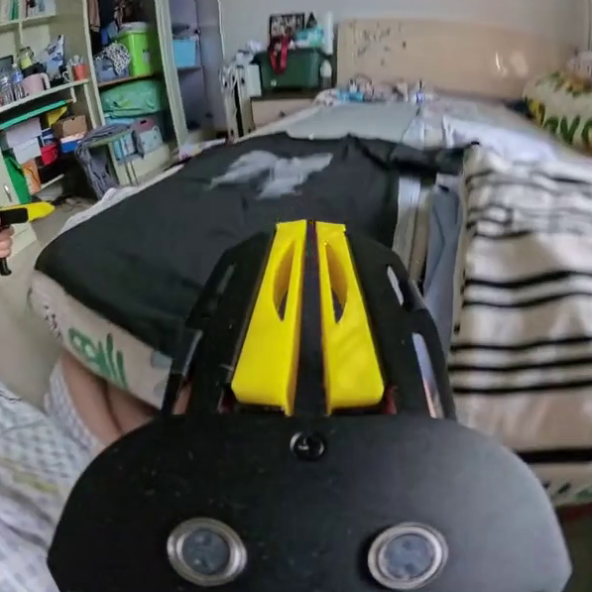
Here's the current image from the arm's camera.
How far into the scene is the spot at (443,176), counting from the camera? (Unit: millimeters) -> I'd estimate 481 mm.
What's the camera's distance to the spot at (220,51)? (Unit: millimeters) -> Somewhere near 2096 mm.
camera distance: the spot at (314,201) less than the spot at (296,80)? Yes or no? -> Yes
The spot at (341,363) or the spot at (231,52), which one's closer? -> The spot at (341,363).
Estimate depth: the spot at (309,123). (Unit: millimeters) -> I'd say 1041 mm.
